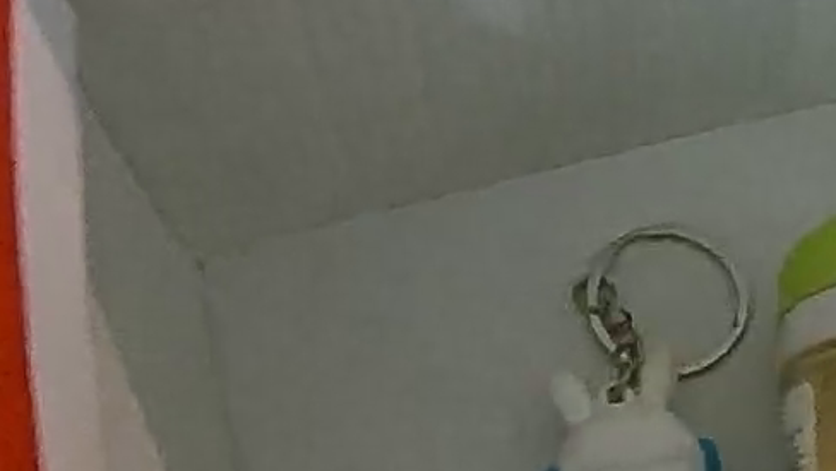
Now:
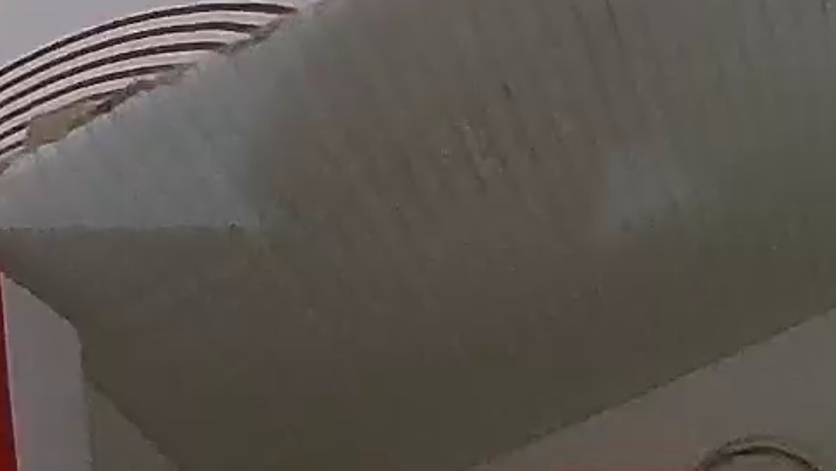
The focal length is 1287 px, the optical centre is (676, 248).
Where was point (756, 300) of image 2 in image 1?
[698, 97]
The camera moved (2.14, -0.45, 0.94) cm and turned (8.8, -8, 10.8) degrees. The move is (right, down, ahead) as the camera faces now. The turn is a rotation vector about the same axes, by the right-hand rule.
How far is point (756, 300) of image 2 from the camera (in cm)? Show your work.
Same point in image 1: (698, 97)
Lens distortion: small
Corrected for the turn = (698, 97) rotated by (-8.8, 8, -10.8) degrees = (868, 275)
Shift in x = 868 - 756 = 112 px
Pixels from centre = 868 - 676 = 192 px
Depth = (focal length · move right - pixels from centre · move ahead) / shift = (1287 · 2.14 - 192 · 0.94) / 112 = (2754.18 - 180.48) / 112 = 2573.7 / 112 = 23.0 cm
